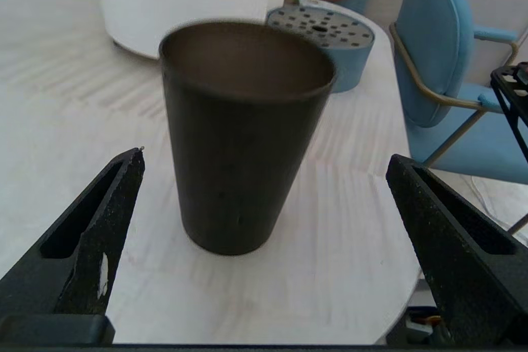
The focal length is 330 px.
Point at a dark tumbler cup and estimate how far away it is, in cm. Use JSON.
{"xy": [249, 75], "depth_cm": 17.9}
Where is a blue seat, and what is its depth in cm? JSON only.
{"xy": [494, 151], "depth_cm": 86.4}
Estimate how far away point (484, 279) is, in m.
0.07
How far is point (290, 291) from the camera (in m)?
0.20
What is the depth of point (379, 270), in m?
0.21
